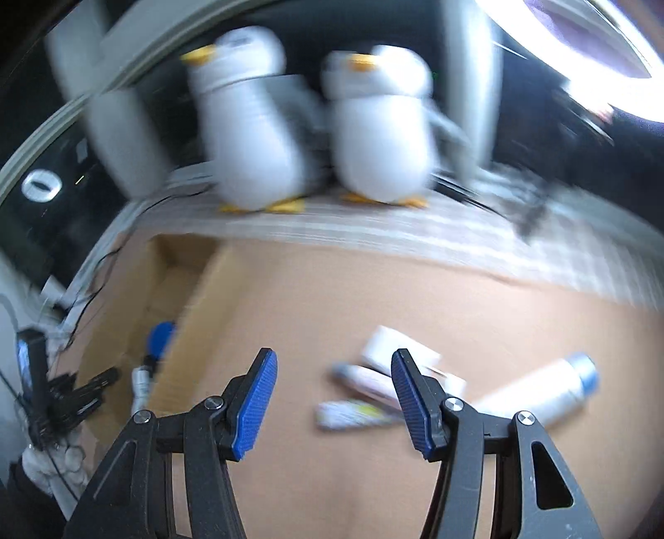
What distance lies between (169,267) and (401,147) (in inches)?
14.01

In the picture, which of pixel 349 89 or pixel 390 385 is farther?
pixel 349 89

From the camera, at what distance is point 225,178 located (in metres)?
0.33

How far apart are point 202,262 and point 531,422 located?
0.36m

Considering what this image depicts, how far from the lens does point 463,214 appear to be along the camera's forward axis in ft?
0.97

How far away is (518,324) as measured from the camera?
207 millimetres

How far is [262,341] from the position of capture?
9.99 inches

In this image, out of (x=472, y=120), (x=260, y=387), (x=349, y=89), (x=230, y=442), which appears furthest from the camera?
(x=472, y=120)

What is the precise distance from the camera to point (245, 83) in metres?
0.22

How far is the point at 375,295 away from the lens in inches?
10.14

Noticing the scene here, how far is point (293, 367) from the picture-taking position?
0.766 feet

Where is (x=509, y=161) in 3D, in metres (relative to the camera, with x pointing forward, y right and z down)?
(0.290, 0.273, -0.197)

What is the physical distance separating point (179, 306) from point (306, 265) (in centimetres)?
17.9

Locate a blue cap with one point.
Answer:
(585,373)

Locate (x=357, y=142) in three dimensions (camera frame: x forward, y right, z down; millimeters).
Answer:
(261, 29, -169)

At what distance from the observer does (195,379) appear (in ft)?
0.70

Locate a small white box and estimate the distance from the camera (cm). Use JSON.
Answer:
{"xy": [384, 348], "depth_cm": 20.5}

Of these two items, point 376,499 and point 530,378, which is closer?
point 376,499

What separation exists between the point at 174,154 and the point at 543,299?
2.597 feet
